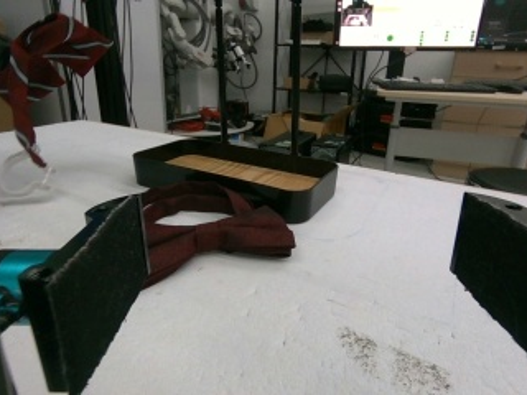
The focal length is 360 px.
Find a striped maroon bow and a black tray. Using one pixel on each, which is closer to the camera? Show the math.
Striped maroon bow: pixel (56, 40), depth: about 32.1 cm
Black tray: pixel (297, 204), depth: about 29.1 cm
Compare the depths: 29.1 < 32.1
Closer: black tray
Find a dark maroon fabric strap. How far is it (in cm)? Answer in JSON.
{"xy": [252, 232], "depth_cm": 24.7}
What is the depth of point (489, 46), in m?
1.522
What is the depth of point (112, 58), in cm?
138.2
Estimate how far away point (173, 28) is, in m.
2.630
